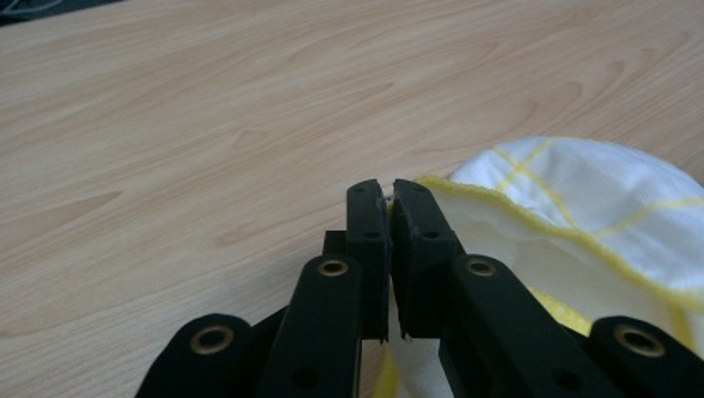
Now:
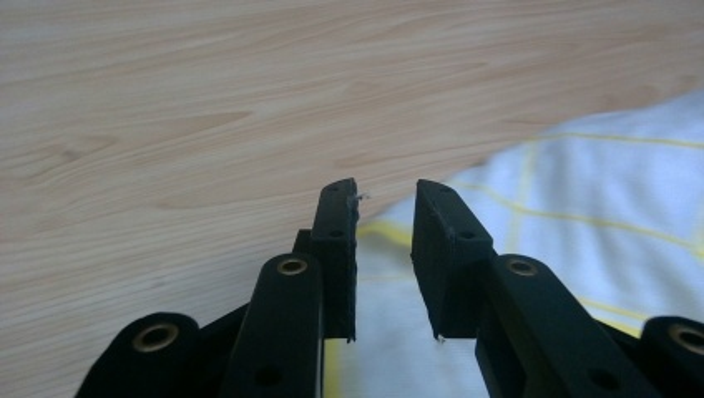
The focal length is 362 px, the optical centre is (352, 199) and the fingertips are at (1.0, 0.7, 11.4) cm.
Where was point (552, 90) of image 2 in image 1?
[467, 104]
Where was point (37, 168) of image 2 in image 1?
out of view
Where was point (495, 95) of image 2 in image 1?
[403, 122]
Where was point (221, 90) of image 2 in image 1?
[88, 169]
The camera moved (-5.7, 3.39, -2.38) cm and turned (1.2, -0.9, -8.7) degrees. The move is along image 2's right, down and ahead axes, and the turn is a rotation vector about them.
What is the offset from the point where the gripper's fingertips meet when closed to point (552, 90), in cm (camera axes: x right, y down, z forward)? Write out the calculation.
Match in image 1: (467, 104)
Lens distortion: small
Corrected for the turn = (467, 104) rotated by (-1.2, 0.9, 8.7) degrees = (485, 130)
Parallax in x = 485 - 552 = -67 px
Pixels from centre = 485 - 352 = 133 px
Depth = (focal length * move right - pixels from centre * move ahead) / parallax = (362 * (-5.7) - 133 * (-2.38)) / (-67) = (-2063.4 - (-316.54)) / (-67) = -1746.86 / (-67) = 26.1 cm
Right of the camera ≈ 14.6 cm
Down from the camera ≈ -7.9 cm
From the fingertips = (right, down, depth) - fingertips = (14.6, -7.9, 26.1) - (1.0, 0.7, 11.4) = (13.6, -8.6, 14.7) cm
Is that point where the fingertips would close? no
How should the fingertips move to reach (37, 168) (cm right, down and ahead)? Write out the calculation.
Match in image 1: out of view, so can't triangulate
Estimated depth ≈ 17.7 cm
Right of the camera ≈ -15.6 cm
Down from the camera ≈ -1.5 cm
From the fingertips = (right, down, depth) - fingertips = (-15.6, -1.5, 17.7) - (1.0, 0.7, 11.4) = (-16.6, -2.2, 6.3) cm
Is that point where the fingertips would close? no
